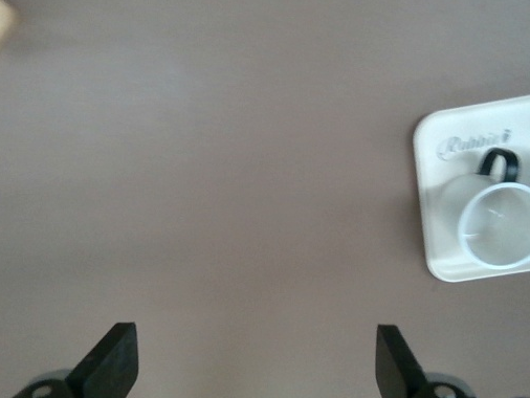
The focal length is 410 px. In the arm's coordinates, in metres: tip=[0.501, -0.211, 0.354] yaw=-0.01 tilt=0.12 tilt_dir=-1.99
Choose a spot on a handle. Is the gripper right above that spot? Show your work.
Handle: at (510, 157)
Going straight down, the gripper lands at: (286, 187)
Error right in the image: about 0.241 m
Error up in the image: about 0.041 m
Image right, in the arm's axes = (cos(yaw), sin(yaw)) = (cos(-0.01), sin(-0.01)) = (1.000, -0.010)
Image up, in the arm's axes = (-sin(yaw), cos(yaw)) = (0.010, 1.000)
Move = error right * image right + error up * image up = 0.241 * (1.000, -0.010) + 0.041 * (0.010, 1.000) = (0.241, 0.039) m
Goal = tip + move = (0.501, -0.211) + (0.241, 0.039) = (0.742, -0.172) m
Length of the move = sqrt(0.241^2 + 0.039^2) = 0.244 m
Lined up (within 0.02 m)? 0.244 >= 0.02, so no
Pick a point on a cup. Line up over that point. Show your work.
Cup: at (499, 219)
Going straight down, the gripper lands at: (286, 187)
Error right in the image: about 0.266 m
Error up in the image: about -0.044 m
Image right, in the arm's axes = (cos(yaw), sin(yaw)) = (cos(-0.01), sin(-0.01)) = (1.000, -0.010)
Image up, in the arm's axes = (-sin(yaw), cos(yaw)) = (0.010, 1.000)
Move = error right * image right + error up * image up = 0.266 * (1.000, -0.010) + (-0.044) * (0.010, 1.000) = (0.266, -0.047) m
Goal = tip + move = (0.501, -0.211) + (0.266, -0.047) = (0.767, -0.258) m
Length of the move = sqrt(0.266^2 + (-0.047)^2) = 0.270 m
Lined up already (within 0.02 m)? 0.270 >= 0.02, so no
